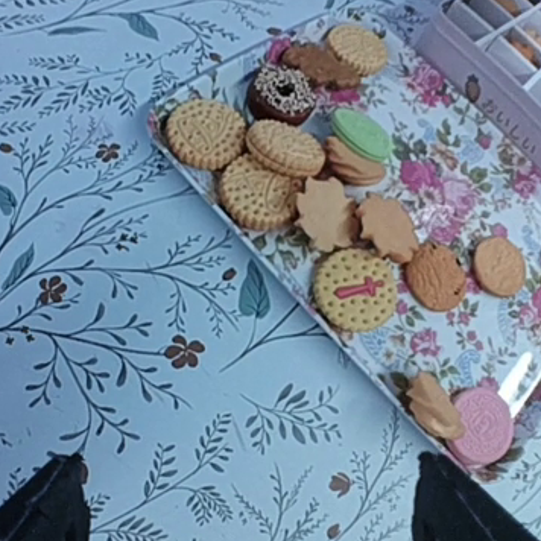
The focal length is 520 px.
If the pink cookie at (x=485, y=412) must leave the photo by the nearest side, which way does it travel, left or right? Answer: right
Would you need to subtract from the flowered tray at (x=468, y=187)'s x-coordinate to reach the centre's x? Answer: yes
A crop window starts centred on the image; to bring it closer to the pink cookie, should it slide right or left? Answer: right
